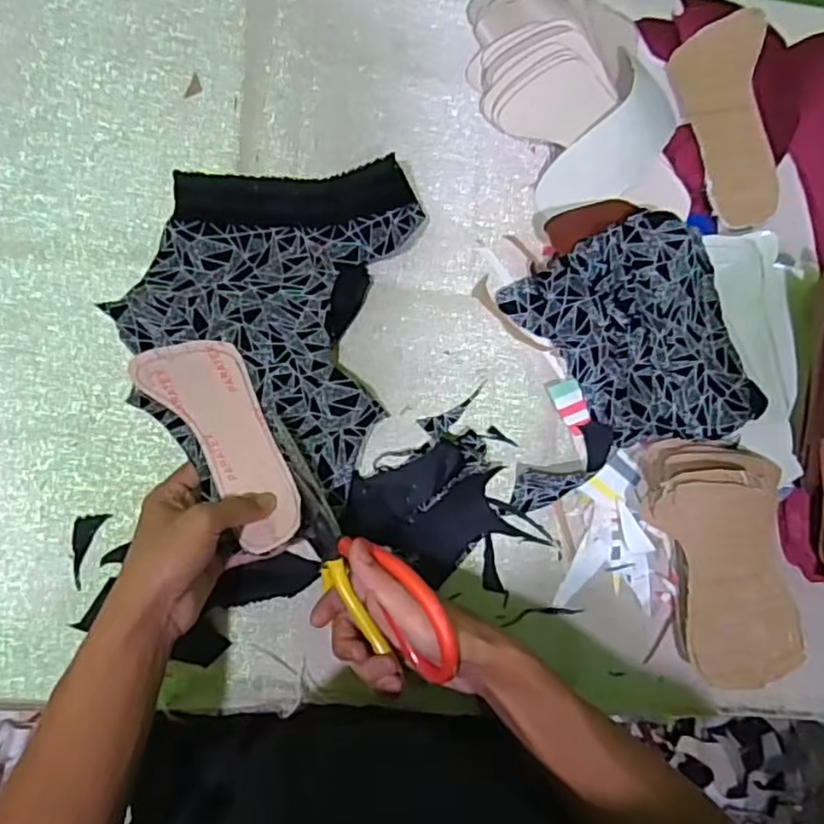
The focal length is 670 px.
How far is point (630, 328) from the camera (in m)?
0.484
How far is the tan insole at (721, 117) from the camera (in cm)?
54.5
